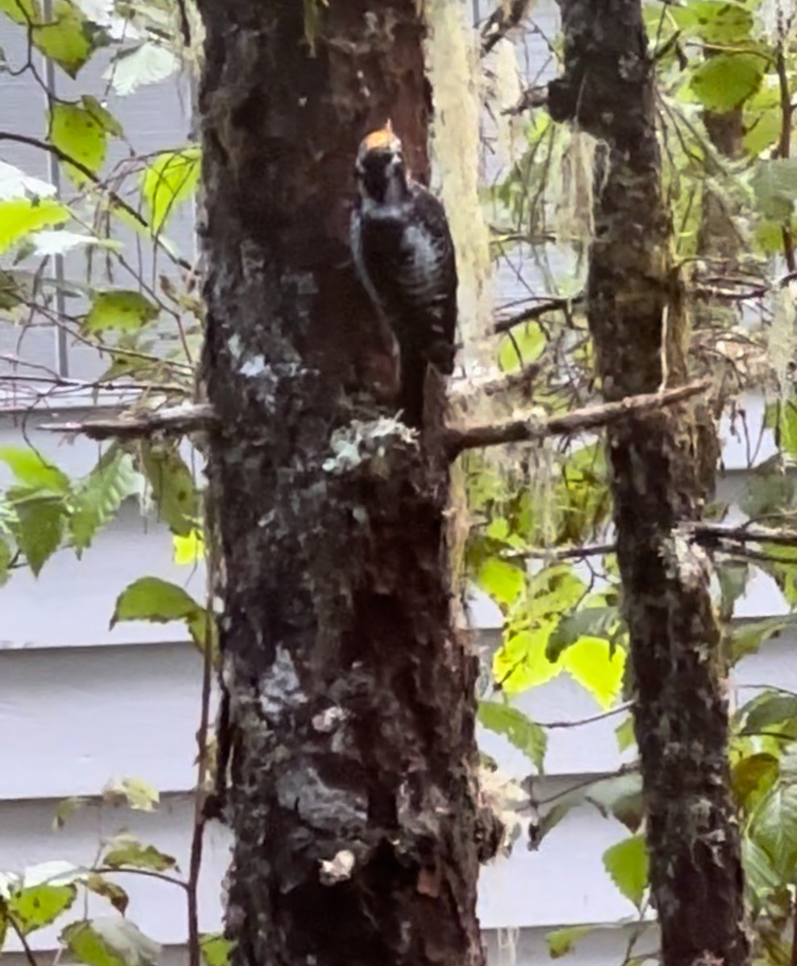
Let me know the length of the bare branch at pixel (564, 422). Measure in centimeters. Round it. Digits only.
19

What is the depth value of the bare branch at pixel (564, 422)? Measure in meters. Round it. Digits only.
1.30

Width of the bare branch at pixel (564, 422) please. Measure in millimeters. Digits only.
12

